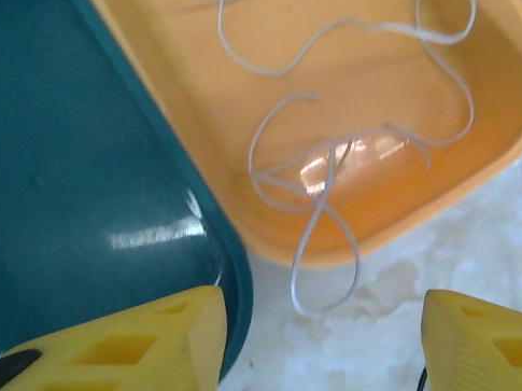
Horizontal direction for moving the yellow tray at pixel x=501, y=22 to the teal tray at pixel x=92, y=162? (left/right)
left
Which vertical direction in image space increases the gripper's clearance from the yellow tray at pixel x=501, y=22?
down
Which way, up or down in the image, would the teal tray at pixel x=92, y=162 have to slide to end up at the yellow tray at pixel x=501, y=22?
up
